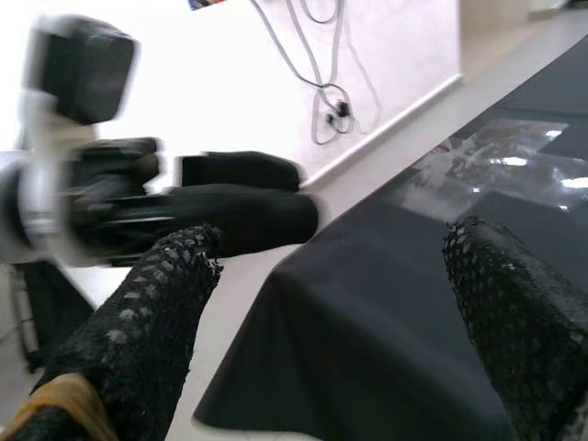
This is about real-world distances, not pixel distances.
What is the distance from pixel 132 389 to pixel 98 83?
5.28 inches

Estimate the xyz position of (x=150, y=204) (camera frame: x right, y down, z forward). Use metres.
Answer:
(-0.052, -0.004, 0.135)

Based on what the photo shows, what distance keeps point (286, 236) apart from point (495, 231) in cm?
8.2

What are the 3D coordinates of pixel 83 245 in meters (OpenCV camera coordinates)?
(-0.080, 0.012, 0.142)

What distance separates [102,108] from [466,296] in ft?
0.514

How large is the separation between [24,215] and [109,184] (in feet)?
0.135

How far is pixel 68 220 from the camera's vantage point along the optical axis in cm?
14.1

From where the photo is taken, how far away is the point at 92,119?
15.8cm

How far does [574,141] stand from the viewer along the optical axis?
0.280 m

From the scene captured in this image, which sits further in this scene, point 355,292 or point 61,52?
point 355,292

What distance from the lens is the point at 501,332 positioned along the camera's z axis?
73 mm

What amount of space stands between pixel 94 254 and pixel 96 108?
0.062m

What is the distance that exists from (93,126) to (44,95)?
0.021 m

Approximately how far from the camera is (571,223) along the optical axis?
21.5 centimetres

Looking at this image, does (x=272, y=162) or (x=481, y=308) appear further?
(x=272, y=162)

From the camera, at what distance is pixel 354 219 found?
278mm

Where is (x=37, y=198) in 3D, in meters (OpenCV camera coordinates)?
(-0.101, -0.006, 0.147)

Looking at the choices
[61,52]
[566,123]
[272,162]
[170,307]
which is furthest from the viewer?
[566,123]

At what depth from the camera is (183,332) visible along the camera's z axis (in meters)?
0.076

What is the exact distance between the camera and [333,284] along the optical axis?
9.14 inches

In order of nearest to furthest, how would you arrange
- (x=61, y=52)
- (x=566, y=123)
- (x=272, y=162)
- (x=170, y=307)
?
(x=170, y=307), (x=61, y=52), (x=272, y=162), (x=566, y=123)

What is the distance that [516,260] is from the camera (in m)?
0.074

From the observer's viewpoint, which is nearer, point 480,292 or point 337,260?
point 480,292
